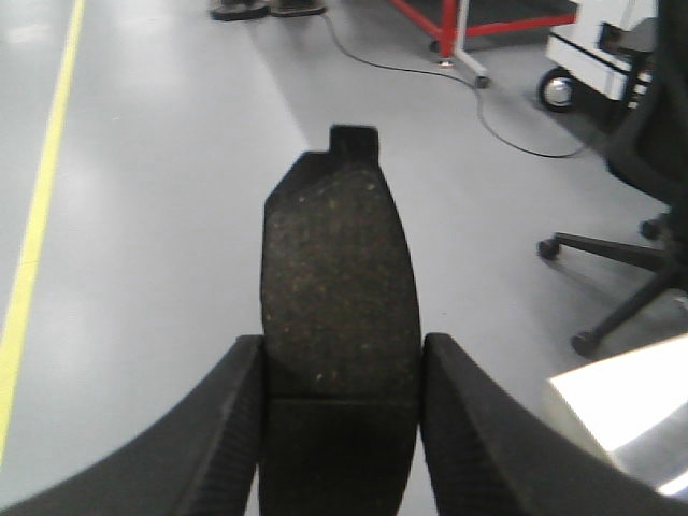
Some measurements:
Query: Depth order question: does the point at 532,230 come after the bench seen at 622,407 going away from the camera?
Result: yep
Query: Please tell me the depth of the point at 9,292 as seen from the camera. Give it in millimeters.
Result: That's 1535 mm.
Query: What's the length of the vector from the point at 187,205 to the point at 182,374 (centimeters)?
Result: Looks like 71.3 cm.
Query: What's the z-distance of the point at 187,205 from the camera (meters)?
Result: 1.849 m, roughly.
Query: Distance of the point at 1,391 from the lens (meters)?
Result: Roughly 1.286 m.
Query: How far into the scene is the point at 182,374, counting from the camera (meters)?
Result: Maybe 1.318 m.
